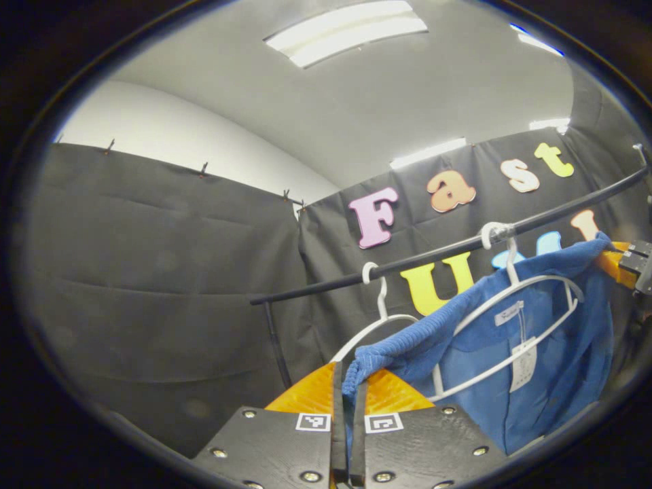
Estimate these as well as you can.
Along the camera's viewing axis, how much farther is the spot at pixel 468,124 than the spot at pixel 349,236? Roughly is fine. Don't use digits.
fifty-three centimetres
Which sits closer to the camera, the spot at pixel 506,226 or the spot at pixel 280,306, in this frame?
the spot at pixel 506,226
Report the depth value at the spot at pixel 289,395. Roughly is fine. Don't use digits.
eight centimetres
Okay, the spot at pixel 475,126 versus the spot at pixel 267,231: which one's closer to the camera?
the spot at pixel 267,231
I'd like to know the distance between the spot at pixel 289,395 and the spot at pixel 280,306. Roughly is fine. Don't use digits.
one hundred one centimetres
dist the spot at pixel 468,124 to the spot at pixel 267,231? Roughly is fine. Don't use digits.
two hundred forty-nine centimetres
